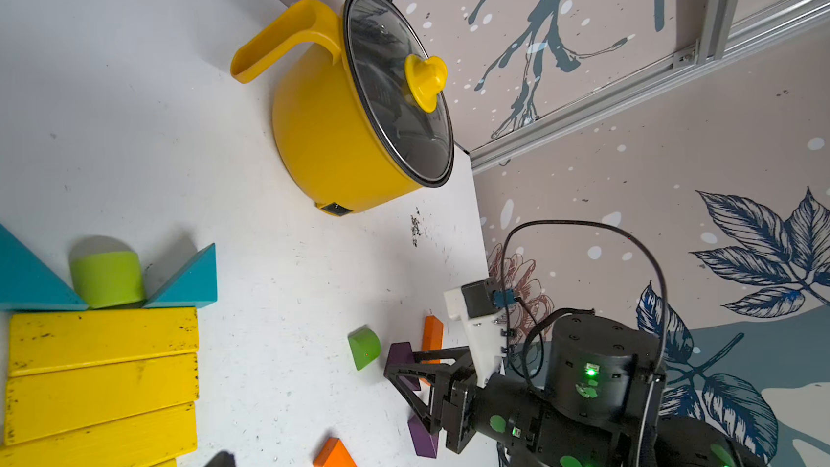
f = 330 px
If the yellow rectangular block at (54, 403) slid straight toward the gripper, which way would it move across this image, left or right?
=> right
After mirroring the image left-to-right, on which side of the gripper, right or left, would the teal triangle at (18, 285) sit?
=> right
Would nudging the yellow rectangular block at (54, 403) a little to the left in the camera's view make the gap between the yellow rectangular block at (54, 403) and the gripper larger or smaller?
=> larger
